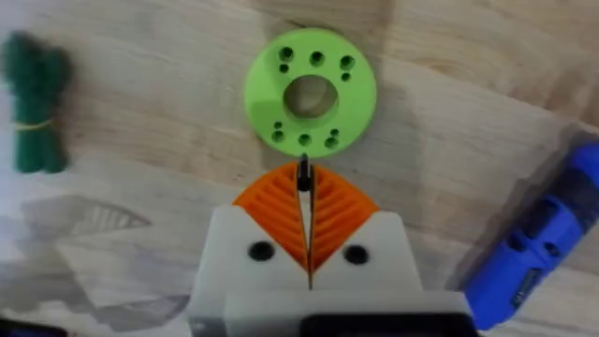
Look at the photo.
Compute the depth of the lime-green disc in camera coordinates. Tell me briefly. Relative to the camera, the lime-green disc sits at a depth of 8.3 inches.
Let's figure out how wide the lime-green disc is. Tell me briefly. The lime-green disc has a width of 3.4 inches.
